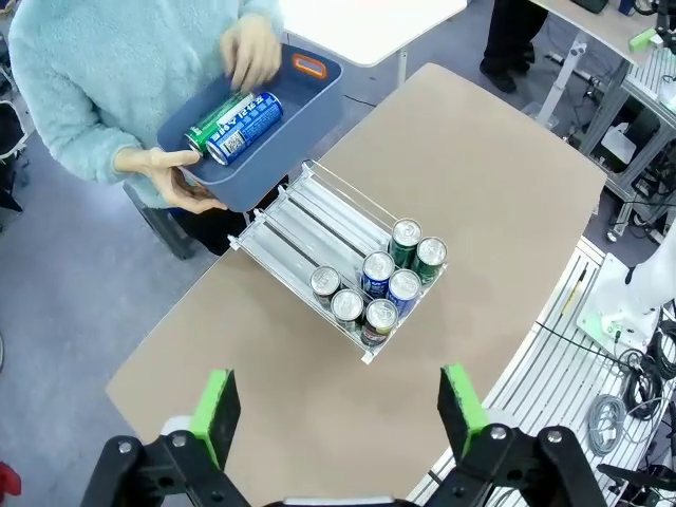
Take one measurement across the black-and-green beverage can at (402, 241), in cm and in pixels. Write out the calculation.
Physical span ≈ 4.2 cm
Endpoints: (391, 238), (415, 246)
Apparent span = √((415 - 391)² + (246 - 238)²) = 25 px
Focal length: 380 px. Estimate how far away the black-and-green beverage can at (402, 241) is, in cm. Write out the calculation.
Depth = focal length × physical span / apparent span = 380 × 4.2 / 25 = 63.8 cm
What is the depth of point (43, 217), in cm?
190.4
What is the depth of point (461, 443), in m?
0.11
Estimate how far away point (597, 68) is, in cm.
219.7
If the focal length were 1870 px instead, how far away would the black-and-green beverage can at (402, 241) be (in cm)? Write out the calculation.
Depth = focal length × physical span / apparent span = 1870 × 4.2 / 25 = 314.2 cm
